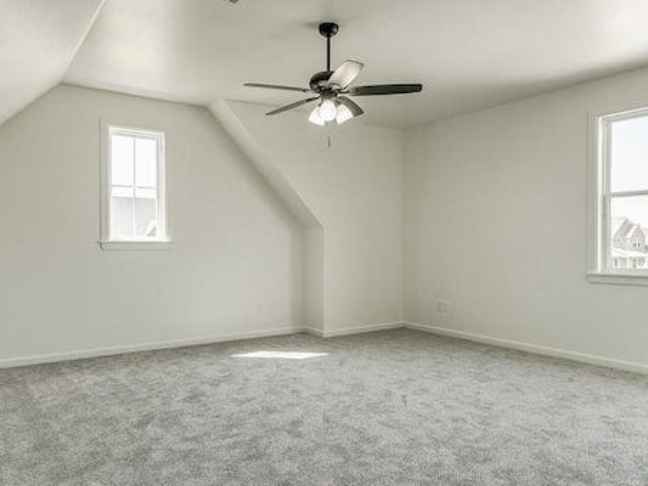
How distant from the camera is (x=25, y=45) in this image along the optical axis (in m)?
2.57

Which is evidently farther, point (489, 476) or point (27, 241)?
point (27, 241)

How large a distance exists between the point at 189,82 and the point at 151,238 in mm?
1655

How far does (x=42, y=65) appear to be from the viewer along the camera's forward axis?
10.2ft

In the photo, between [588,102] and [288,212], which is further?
[288,212]

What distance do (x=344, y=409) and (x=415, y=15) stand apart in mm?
2672

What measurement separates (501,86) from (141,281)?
411 centimetres

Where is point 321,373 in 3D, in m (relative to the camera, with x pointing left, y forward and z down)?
(0.03, 4.04, 1.13)

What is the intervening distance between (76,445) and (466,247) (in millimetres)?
4595

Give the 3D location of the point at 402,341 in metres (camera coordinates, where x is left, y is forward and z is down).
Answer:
(-0.88, 5.44, 1.14)

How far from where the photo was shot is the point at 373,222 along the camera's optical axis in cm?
624

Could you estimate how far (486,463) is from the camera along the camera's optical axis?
2437 millimetres

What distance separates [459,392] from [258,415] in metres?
1.56

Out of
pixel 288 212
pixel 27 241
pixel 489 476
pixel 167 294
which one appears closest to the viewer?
pixel 489 476

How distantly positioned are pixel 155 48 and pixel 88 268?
223 cm

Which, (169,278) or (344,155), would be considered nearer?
(169,278)

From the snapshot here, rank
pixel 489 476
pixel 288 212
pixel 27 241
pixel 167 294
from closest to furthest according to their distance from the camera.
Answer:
pixel 489 476 → pixel 27 241 → pixel 167 294 → pixel 288 212

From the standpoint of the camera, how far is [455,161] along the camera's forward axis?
5853 millimetres

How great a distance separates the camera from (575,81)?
15.1 feet

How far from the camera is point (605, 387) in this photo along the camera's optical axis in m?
3.80

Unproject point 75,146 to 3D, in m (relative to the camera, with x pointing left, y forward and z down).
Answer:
(2.44, 4.39, -0.94)

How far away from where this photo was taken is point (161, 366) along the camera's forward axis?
414 centimetres

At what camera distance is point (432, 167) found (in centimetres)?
614
